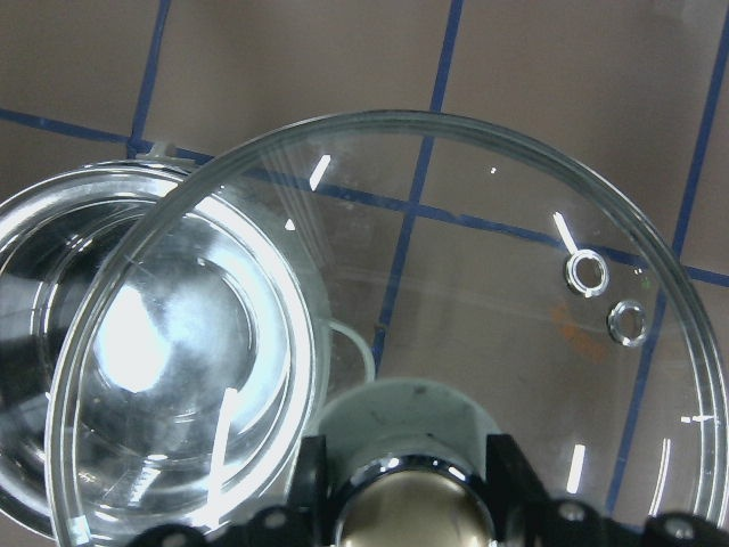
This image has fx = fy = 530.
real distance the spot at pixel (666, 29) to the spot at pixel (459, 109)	19.3 cm
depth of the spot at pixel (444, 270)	45.7 cm
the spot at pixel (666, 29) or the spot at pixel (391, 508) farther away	the spot at pixel (666, 29)
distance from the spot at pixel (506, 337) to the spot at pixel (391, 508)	35.5 cm
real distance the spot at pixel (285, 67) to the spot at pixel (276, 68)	0.8 cm
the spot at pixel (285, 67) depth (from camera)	44.6 cm
